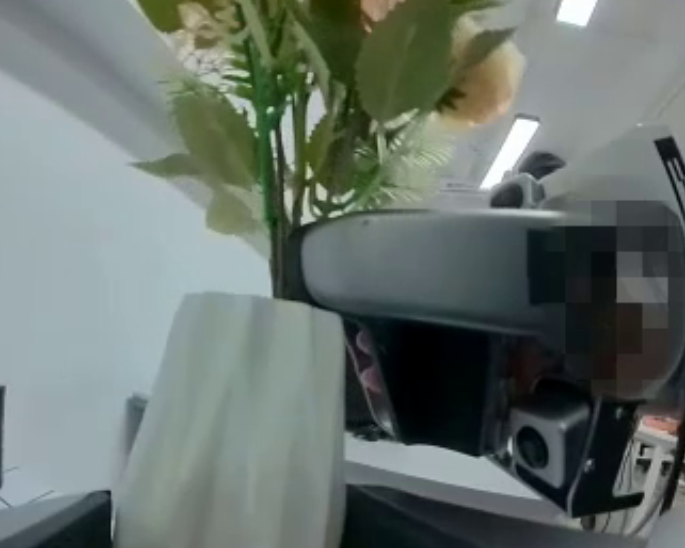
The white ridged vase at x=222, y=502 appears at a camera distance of 5.3 centimeters.
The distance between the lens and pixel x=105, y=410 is 52.8 centimeters.
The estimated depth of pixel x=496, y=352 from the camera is 13.5 centimeters.
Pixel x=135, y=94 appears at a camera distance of 59.7 centimeters.
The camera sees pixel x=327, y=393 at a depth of 7.1 centimeters.
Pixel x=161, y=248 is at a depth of 72.2 centimeters.
